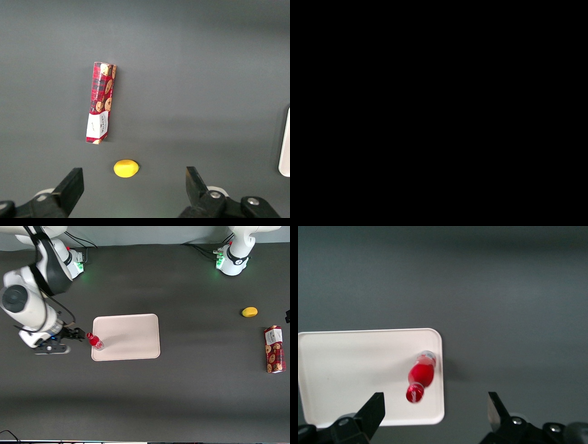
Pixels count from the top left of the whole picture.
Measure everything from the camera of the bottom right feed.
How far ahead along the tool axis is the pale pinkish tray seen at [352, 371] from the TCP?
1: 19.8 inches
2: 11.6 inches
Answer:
2
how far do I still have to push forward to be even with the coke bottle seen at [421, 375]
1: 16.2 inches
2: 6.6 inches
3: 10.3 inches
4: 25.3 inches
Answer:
2
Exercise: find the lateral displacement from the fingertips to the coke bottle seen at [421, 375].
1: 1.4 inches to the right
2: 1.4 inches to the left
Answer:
2
